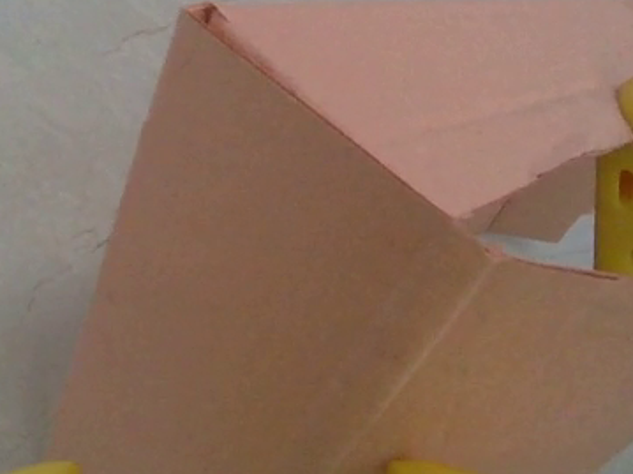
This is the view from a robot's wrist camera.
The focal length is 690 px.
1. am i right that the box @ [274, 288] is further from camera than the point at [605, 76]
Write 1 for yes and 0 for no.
0
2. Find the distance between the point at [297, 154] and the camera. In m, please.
0.076 m
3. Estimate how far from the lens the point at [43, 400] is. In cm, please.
13.9 cm
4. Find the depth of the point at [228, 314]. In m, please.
0.088 m
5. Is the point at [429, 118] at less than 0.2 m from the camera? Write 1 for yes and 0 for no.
1
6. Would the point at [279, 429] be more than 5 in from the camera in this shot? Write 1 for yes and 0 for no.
0
